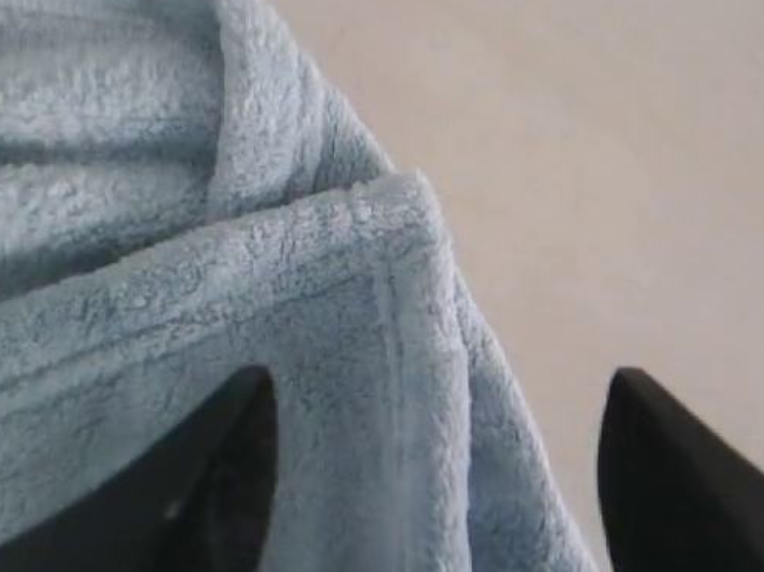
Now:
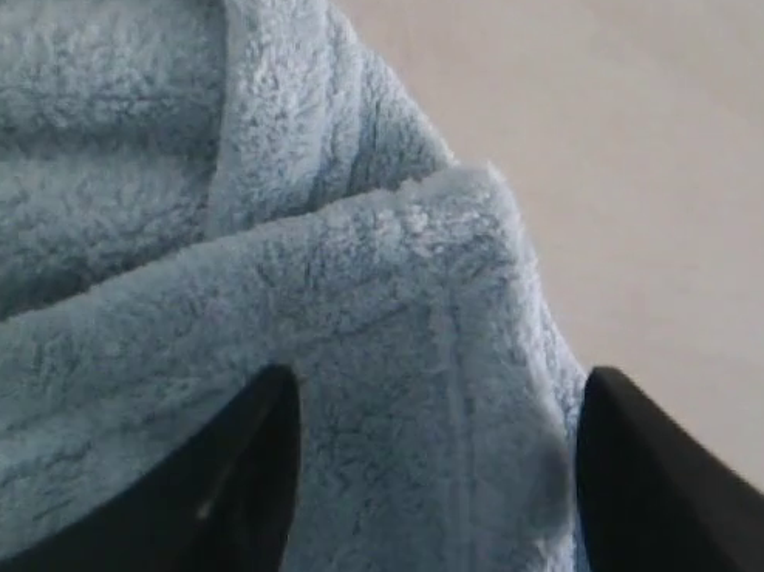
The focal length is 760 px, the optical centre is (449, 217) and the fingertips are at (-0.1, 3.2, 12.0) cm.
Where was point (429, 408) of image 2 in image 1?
[371, 353]
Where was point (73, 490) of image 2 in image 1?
[106, 410]
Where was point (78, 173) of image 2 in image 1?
[111, 176]
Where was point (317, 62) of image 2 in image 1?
[290, 93]
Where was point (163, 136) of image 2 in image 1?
[173, 148]
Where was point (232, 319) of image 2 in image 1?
[227, 282]
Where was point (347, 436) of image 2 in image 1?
[310, 372]
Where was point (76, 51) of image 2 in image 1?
[112, 84]
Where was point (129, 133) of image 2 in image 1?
[147, 146]
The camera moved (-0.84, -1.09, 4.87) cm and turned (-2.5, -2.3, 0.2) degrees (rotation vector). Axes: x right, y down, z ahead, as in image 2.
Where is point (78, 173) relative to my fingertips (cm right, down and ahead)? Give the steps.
Match in image 1: (111, 176)
Lens distortion: small
Without the rotation = (111, 176) rotated by (2.5, 2.3, -0.2) degrees = (146, 145)
Disparity in x = 146 - 78 = 68 px
Pixels from centre = 146 - 449 = -303 px
Depth = (focal length * move right - pixels from centre * move ahead) / disparity = (760 * (-0.84) - (-303) * 4.87) / 68 = (-638.4 - (-1475.61)) / 68 = 837.21 / 68 = 12.3 cm
Right of the camera = (x - centre x) * depth / focal length = (78 - 449) * 12.3 / 760 = -6.0 cm
Down from the camera = (y - centre y) * depth / focal length = (173 - 217) * 12.3 / 760 = -0.7 cm
Offset = (right, down, depth) - fingertips = (-6.0, -0.7, 12.3) - (-0.1, 3.2, 12.0) = (-5.9, -3.9, 0.3) cm
Would the fingertips close on that exact spot? no
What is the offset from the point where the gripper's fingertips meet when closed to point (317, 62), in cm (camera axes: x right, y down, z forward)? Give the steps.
Match in image 1: (290, 93)
Lens distortion: small
Without the rotation = (290, 93) rotated by (2.5, 2.3, -0.2) degrees = (320, 60)
Disparity in x = 320 - 317 = 3 px, too small to triangulate
Depth by eye ~ 13.8 cm
Right of the camera = (x - centre x) * depth / focal length = (317 - 449) * 13.8 / 760 = -2.4 cm
Down from the camera = (y - centre y) * depth / focal length = (62 - 217) * 13.8 / 760 = -2.8 cm
Offset = (right, down, depth) - fingertips = (-2.4, -2.8, 13.8) - (-0.1, 3.2, 12.0) = (-2.3, -6.0, 1.8) cm
Would the fingertips close on that exact spot? no
